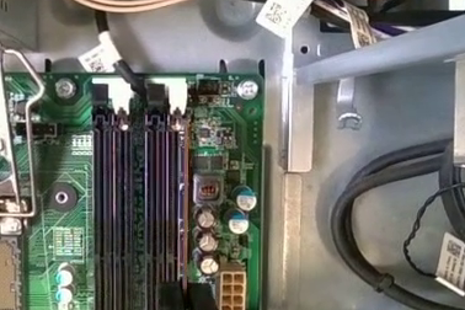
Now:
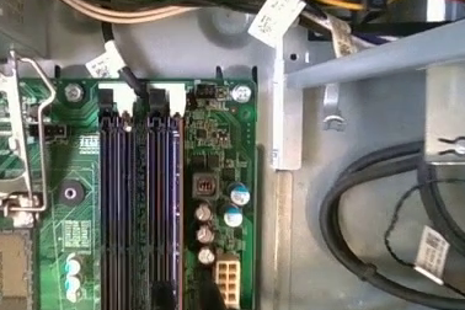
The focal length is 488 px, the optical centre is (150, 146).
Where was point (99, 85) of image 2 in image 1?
[92, 80]
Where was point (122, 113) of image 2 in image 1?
[118, 111]
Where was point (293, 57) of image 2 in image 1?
[304, 50]
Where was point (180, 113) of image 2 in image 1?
[180, 110]
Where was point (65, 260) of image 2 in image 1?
[56, 269]
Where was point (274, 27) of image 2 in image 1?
[285, 16]
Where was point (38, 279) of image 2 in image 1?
[27, 291]
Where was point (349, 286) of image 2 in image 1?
[363, 297]
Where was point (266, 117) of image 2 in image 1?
[274, 115]
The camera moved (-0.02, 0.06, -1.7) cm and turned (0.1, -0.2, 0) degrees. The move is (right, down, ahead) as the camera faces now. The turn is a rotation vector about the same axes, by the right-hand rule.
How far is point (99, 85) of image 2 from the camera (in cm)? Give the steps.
Match in image 1: (92, 80)
Lens distortion: small
Corrected for the turn = (92, 80) rotated by (-0.1, 0.2, 0) degrees = (94, 81)
Disparity in x = 94 - 99 = -5 px, too small to triangulate
Depth by eye ≈ 20.8 cm
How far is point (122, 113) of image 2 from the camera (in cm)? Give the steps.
Match in image 1: (118, 111)
Lens distortion: small
Corrected for the turn = (118, 111) rotated by (-0.1, 0.2, 0) degrees = (120, 112)
Disparity in x = 120 - 122 = -2 px, too small to triangulate
Depth by eye ≈ 19.6 cm
